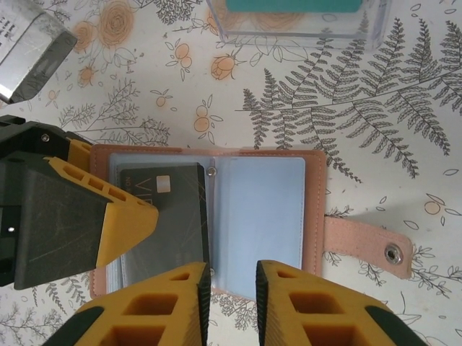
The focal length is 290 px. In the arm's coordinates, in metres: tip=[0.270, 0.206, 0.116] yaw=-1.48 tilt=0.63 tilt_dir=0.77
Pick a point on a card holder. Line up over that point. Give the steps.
Card holder: pixel (261, 209)
Where the gripper would land: (296, 228)
Offset right in the picture ≈ -0.022 m
Offset up in the picture ≈ 0.011 m
Picture right, in the arm's axes = (cos(yaw), sin(yaw)) = (cos(-1.48), sin(-1.48)) = (0.091, -0.996)
Picture up, in the arm's axes = (-sin(yaw), cos(yaw)) = (0.996, 0.091)
Move = offset right · picture right + offset up · picture up = -0.022 · (0.091, -0.996) + 0.011 · (0.996, 0.091) = (0.009, 0.023) m
Goal = tip + move = (0.270, 0.206) + (0.009, 0.023) = (0.279, 0.229) m
Distance to move = √(0.009² + 0.023²) = 0.025 m
Already lined up (within 0.02 m)? 0.025 ≥ 0.02, so no
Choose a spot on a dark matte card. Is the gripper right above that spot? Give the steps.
Dark matte card: pixel (180, 216)
Where the gripper would land: (296, 228)
Offset right in the picture ≈ -0.072 m
Offset up in the picture ≈ 0.007 m
Picture right, in the arm's axes = (cos(yaw), sin(yaw)) = (cos(-1.48), sin(-1.48)) = (0.091, -0.996)
Picture up, in the arm's axes = (-sin(yaw), cos(yaw)) = (0.996, 0.091)
Move = offset right · picture right + offset up · picture up = -0.072 · (0.091, -0.996) + 0.007 · (0.996, 0.091) = (0.000, 0.072) m
Goal = tip + move = (0.270, 0.206) + (0.000, 0.072) = (0.270, 0.278) m
Distance to move = √(0.000² + 0.072²) = 0.072 m
Lined up (within 0.02 m)? 0.072 ≥ 0.02, so no
